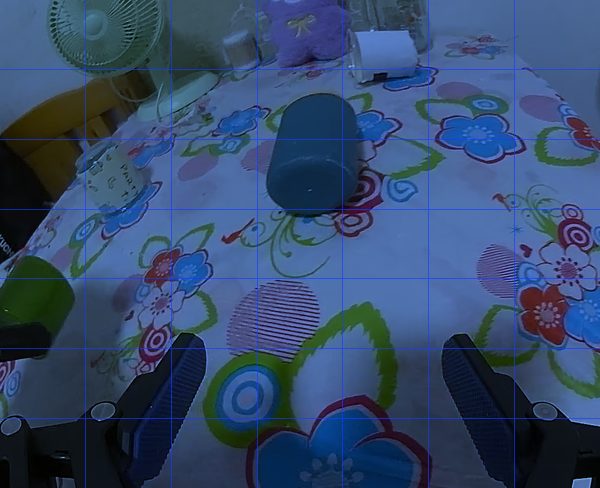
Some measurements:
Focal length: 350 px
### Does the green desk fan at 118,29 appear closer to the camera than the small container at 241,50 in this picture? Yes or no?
Yes

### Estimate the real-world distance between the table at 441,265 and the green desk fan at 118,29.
546 mm

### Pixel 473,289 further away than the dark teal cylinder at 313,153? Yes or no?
No

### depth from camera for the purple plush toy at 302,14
475 mm

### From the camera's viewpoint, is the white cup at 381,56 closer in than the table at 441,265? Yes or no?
No

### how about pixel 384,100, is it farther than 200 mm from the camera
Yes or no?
Yes

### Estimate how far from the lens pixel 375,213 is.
243 mm

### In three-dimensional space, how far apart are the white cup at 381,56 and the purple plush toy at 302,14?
203 mm

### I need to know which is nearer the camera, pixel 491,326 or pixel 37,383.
Pixel 491,326

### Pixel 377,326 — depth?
183 mm

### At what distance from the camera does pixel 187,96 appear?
569 mm

